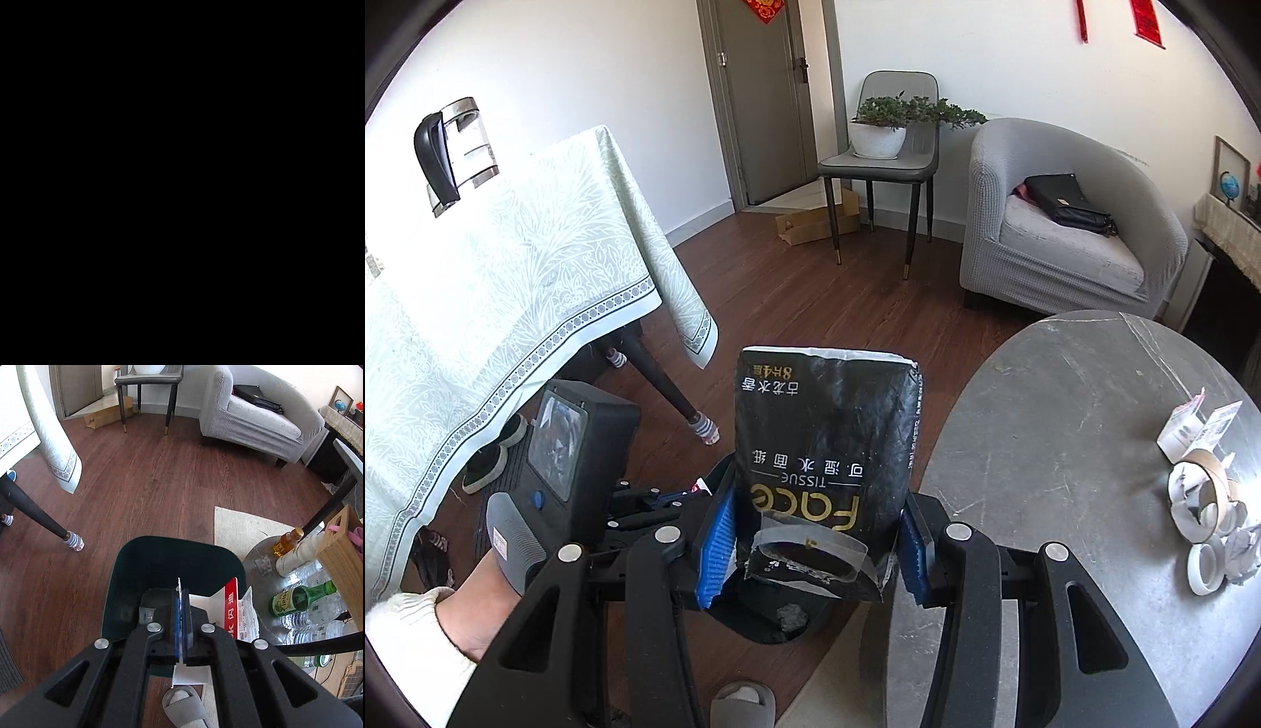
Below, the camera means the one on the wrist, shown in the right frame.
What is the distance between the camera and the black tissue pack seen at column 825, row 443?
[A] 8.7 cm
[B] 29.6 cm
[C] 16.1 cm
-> A
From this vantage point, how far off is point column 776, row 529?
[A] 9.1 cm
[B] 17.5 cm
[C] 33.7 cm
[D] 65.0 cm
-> A
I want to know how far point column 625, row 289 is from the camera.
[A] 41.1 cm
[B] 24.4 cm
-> A
